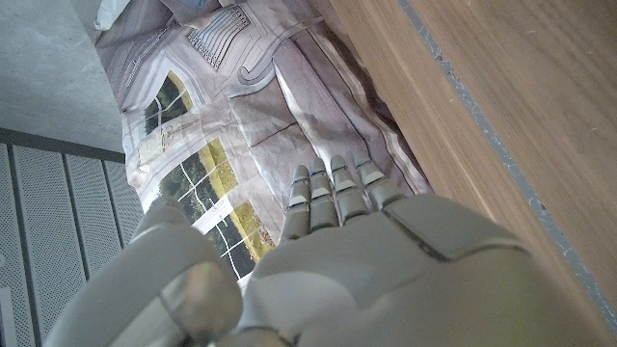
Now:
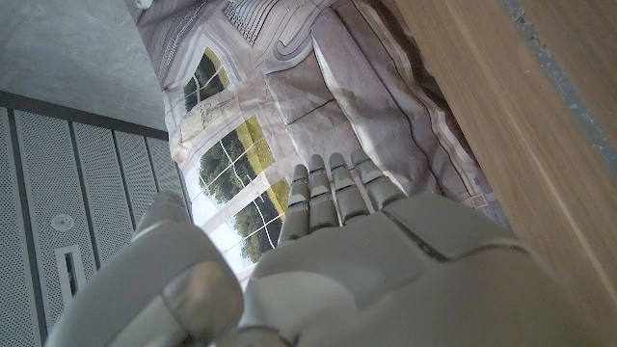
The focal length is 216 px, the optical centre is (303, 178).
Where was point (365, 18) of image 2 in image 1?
[322, 49]
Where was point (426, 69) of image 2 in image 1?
[379, 96]
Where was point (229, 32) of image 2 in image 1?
[193, 57]
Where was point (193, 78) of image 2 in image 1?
[155, 100]
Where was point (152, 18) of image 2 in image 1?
[113, 40]
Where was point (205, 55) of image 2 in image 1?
[168, 78]
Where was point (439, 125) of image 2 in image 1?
[393, 146]
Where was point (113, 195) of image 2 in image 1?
[59, 225]
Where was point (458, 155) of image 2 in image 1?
[410, 173]
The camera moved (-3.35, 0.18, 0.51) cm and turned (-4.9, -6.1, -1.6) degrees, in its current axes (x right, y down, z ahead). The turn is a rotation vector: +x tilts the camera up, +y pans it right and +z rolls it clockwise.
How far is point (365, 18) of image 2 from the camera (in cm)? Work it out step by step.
Same point in image 1: (322, 49)
Lens distortion: small, but non-square pixels can throw off triangulation
Estimated depth: about 53.3 cm
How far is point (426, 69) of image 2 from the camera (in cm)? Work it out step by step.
Same point in image 1: (379, 96)
Lens distortion: small, but non-square pixels can throw off triangulation
Estimated depth: about 52.1 cm
